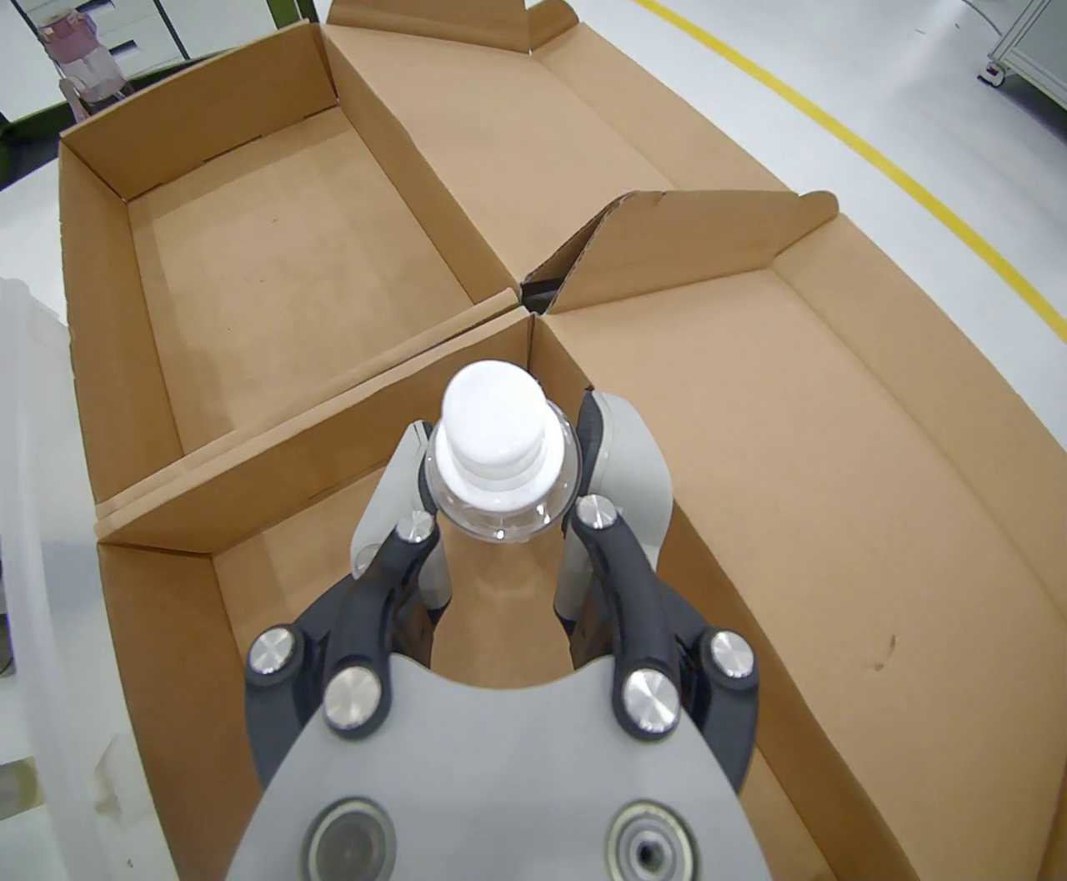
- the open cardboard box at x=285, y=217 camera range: 29.8 cm
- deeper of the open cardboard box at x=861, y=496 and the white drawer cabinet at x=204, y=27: the white drawer cabinet
